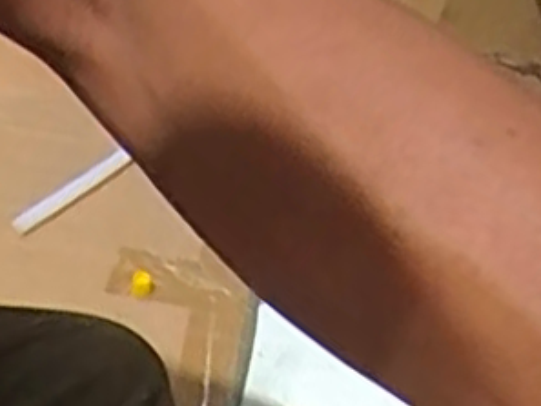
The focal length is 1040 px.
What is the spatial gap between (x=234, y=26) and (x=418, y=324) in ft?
0.26

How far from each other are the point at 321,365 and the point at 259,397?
52mm

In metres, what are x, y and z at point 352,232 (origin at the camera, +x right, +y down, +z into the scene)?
(0.016, 0.006, 0.212)

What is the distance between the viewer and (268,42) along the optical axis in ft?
0.76

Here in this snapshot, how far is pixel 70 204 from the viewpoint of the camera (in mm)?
754

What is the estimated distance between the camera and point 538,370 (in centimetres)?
19.3

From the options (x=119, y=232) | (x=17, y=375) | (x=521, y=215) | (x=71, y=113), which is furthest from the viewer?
(x=71, y=113)

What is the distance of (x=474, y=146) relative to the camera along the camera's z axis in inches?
8.21

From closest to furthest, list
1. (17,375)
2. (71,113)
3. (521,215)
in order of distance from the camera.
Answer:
1. (521,215)
2. (17,375)
3. (71,113)

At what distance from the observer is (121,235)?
0.74m

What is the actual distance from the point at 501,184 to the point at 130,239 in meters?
0.55

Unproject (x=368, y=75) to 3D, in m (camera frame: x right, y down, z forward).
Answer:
(0.021, -0.027, 0.224)

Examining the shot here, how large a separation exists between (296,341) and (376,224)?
48.9cm

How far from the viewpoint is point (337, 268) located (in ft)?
0.72

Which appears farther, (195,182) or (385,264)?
(195,182)

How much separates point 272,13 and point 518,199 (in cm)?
7.3

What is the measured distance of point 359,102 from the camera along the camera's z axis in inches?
8.66

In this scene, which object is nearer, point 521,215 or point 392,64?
point 521,215

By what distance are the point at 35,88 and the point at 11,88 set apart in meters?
0.02

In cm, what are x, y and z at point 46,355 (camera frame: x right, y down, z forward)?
(-11.1, 7.6, 51.1)

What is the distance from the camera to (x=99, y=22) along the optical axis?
25.7 cm

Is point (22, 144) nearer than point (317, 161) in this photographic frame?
No

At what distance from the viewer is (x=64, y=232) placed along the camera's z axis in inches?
29.05
